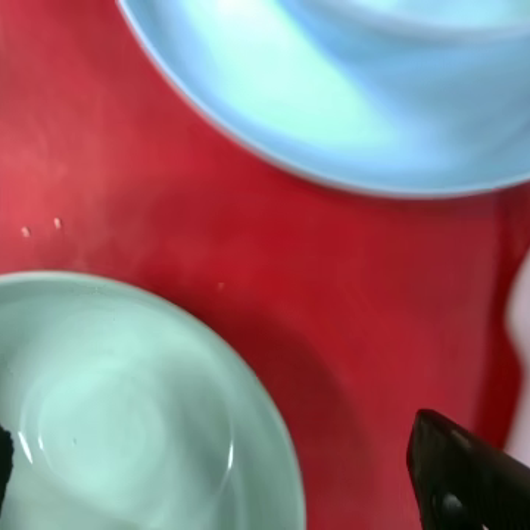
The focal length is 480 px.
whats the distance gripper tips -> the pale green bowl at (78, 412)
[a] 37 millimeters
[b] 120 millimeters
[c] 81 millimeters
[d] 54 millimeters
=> c
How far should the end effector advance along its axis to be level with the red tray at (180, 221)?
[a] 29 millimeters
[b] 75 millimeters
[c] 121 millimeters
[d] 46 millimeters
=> b
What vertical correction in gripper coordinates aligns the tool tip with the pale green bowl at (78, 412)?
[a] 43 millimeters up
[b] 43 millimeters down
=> b
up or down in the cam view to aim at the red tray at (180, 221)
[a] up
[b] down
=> a
